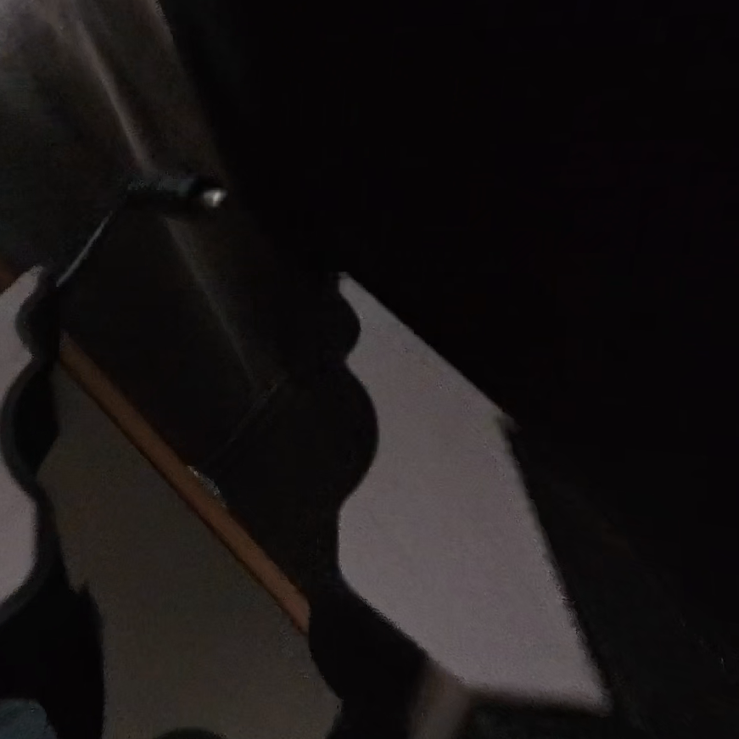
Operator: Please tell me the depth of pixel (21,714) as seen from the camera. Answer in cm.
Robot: around 5.4 centimeters
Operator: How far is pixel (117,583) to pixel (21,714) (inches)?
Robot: around 4.4 inches
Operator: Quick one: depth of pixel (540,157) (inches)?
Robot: around 6.1 inches
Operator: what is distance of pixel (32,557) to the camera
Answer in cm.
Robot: around 6.8 centimeters
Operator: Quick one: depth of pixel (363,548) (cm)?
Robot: around 7.8 centimeters
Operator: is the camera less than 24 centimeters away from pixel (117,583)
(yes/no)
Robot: yes
